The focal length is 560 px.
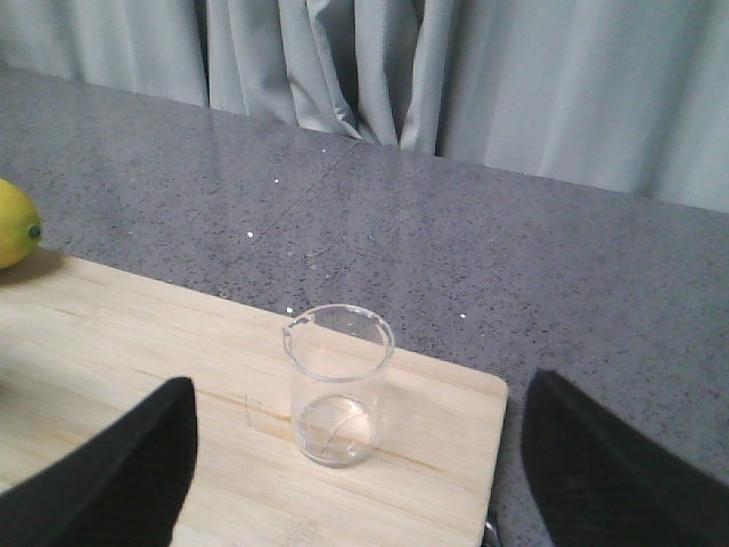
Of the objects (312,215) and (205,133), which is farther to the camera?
(205,133)

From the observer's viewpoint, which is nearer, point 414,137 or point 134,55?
point 414,137

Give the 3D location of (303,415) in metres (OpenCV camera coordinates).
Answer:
(-0.029, 0.069, 0.250)

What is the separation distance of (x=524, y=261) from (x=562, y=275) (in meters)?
0.030

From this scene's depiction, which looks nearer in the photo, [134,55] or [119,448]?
[119,448]

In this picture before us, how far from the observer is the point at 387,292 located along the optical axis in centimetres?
40.2

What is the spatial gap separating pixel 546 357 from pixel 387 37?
353mm

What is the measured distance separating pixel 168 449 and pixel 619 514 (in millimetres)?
71

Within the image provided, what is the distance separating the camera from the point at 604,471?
0.083 m

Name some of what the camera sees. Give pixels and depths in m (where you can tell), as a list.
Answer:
- beaker (337, 388)
- lemon (14, 222): 0.340 m

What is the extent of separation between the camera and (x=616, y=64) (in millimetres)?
505

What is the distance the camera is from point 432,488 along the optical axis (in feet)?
0.830

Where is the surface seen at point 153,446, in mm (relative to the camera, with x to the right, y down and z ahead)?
(-34, 29, 89)

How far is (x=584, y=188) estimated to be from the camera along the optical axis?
561mm

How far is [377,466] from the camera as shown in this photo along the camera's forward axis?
26.0 cm

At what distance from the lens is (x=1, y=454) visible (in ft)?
0.837

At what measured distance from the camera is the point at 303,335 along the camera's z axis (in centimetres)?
25.8

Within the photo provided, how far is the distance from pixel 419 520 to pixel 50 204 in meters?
0.406
